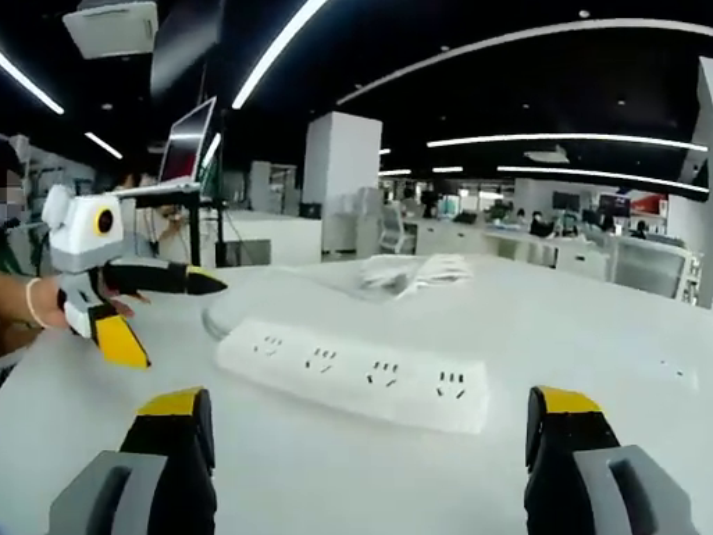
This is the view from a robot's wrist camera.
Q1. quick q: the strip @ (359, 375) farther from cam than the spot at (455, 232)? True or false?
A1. false

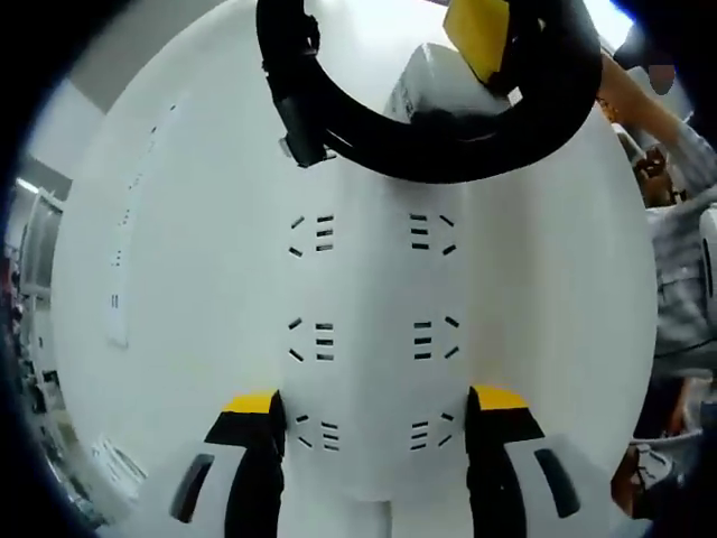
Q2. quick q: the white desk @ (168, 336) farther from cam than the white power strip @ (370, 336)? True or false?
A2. true

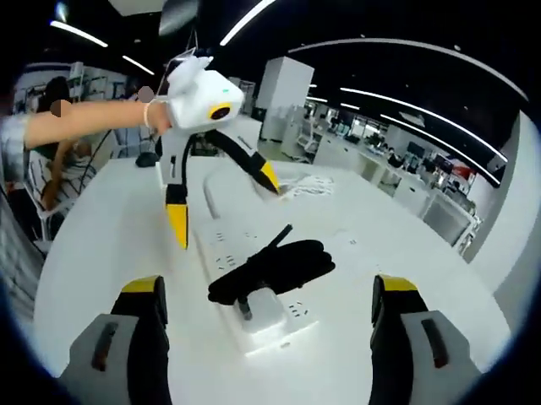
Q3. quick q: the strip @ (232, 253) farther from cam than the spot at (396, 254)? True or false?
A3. false

